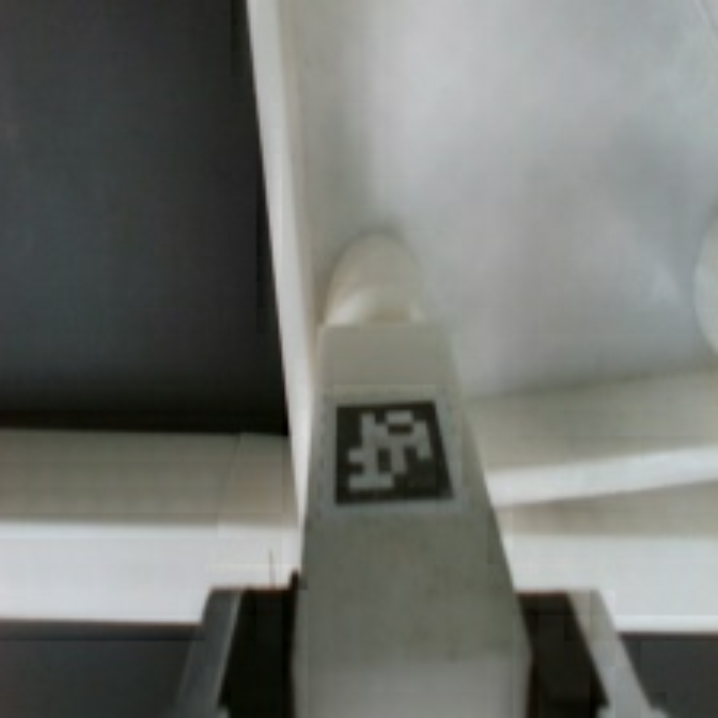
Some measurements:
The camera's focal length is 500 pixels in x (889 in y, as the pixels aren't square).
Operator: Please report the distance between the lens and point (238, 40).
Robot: 13.8 centimetres
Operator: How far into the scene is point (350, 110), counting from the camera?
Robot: 14.1 centimetres
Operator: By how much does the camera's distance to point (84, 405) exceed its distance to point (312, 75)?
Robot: 2.5 centimetres
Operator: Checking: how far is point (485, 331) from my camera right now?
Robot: 15.6 centimetres
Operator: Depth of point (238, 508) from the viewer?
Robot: 14.8 centimetres
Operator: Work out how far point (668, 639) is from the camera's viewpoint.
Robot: 19.0 centimetres
